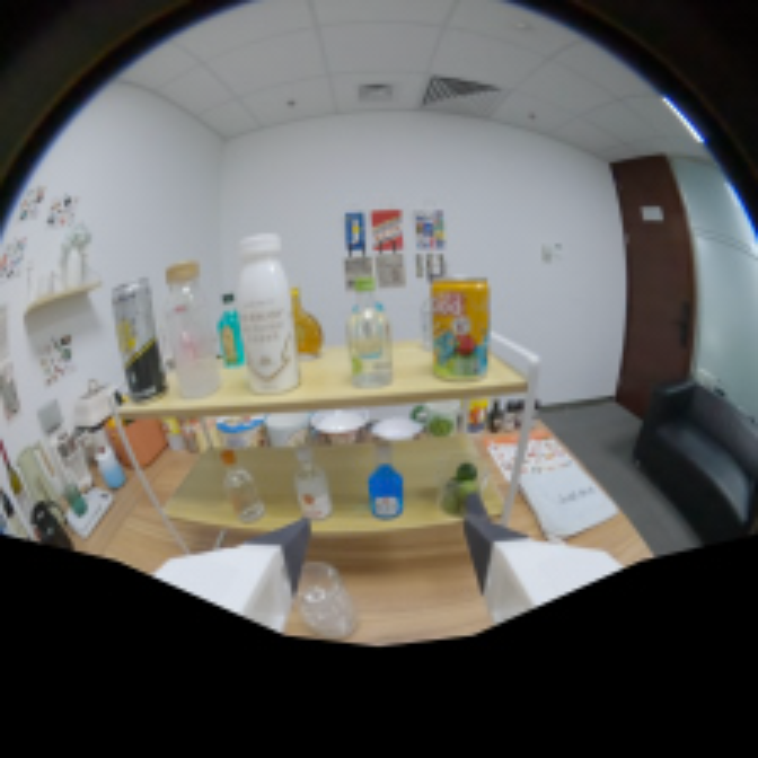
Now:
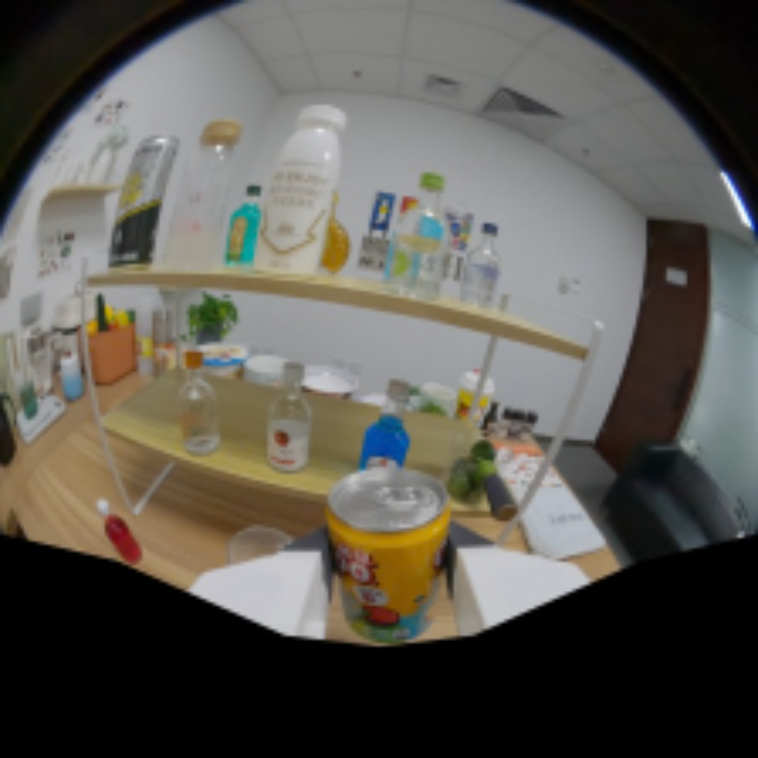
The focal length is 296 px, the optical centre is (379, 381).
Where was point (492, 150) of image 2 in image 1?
[442, 141]
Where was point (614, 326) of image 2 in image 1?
[604, 280]
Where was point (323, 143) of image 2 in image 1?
[269, 277]
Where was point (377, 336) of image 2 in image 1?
hidden
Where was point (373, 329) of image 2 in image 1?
hidden
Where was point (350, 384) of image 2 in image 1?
[361, 417]
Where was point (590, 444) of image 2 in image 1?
[611, 399]
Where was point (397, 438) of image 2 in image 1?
[392, 480]
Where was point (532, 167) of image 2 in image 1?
[485, 146]
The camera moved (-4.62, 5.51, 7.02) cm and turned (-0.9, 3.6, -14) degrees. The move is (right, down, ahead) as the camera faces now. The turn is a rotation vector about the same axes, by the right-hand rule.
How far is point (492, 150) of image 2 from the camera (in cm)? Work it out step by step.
Same point in image 1: (442, 141)
Lens distortion: too large to triangulate
Estimated depth ≈ 154.2 cm
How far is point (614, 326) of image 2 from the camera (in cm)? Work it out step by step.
Same point in image 1: (604, 280)
Lens distortion: too large to triangulate
Estimated depth ≈ 201.5 cm
